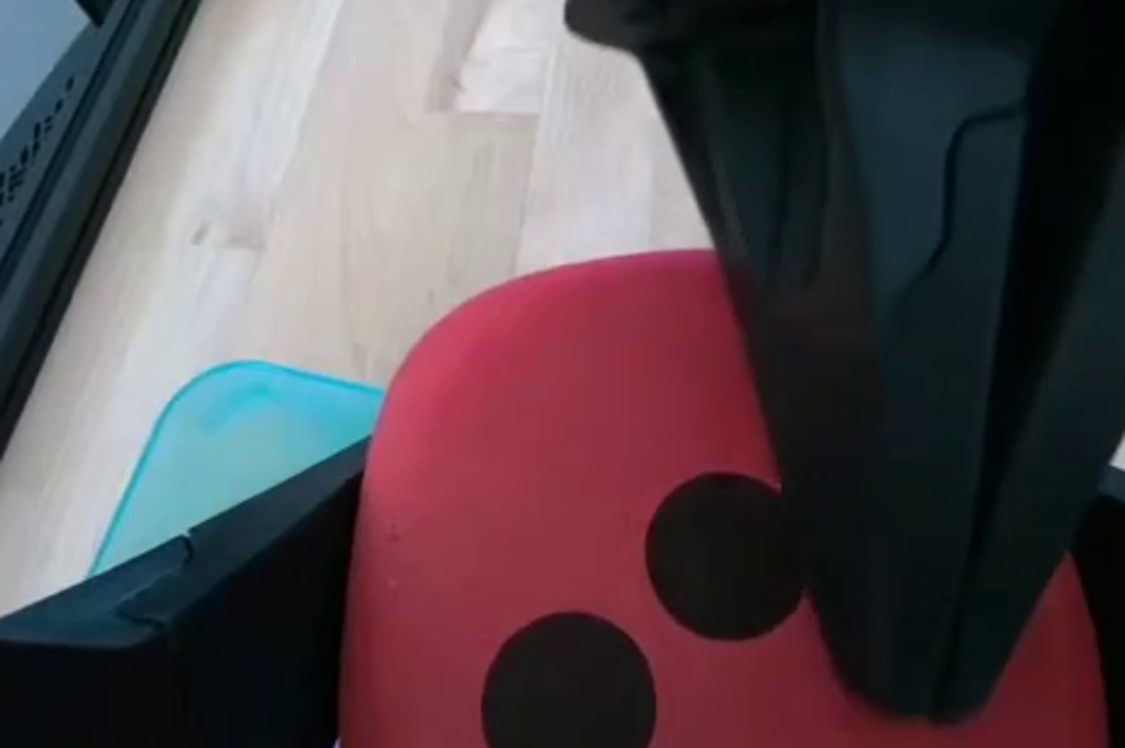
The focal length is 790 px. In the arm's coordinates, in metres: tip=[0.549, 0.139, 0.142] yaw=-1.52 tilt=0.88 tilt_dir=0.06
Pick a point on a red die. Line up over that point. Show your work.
Red die: pixel (567, 460)
Where the gripper would land: (695, 459)
Offset right in the image: about -0.015 m
Offset up in the image: about -0.011 m
Image right, in the arm's axes = (cos(yaw), sin(yaw)) = (cos(-1.52), sin(-1.52)) = (0.051, -0.999)
Image up, in the arm's axes = (-sin(yaw), cos(yaw)) = (0.999, 0.051)
Move = offset right * image right + offset up * image up = -0.015 * (0.051, -0.999) + (-0.011) * (0.999, 0.051) = (-0.012, 0.014) m
Goal = tip + move = (0.549, 0.139) + (-0.012, 0.014) = (0.537, 0.153) m
Distance to move = sqrt((-0.012)^2 + 0.014^2) = 0.018 m
Lined up already (within 0.02 m)? 0.018 < 0.02, so yes
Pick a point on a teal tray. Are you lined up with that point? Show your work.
Teal tray: pixel (227, 448)
Where the gripper would land: (695, 459)
Offset right in the image: about -0.138 m
Offset up in the image: about 0.052 m
Image right, in the arm's axes = (cos(yaw), sin(yaw)) = (cos(-1.52), sin(-1.52)) = (0.051, -0.999)
Image up, in the arm's axes = (-sin(yaw), cos(yaw)) = (0.999, 0.051)
Move = offset right * image right + offset up * image up = -0.138 * (0.051, -0.999) + 0.052 * (0.999, 0.051) = (0.045, 0.141) m
Goal = tip + move = (0.549, 0.139) + (0.045, 0.141) = (0.594, 0.280) m
Distance to move = sqrt(0.045^2 + 0.141^2) = 0.148 m
Lined up (within 0.02 m)? 0.148 >= 0.02, so no
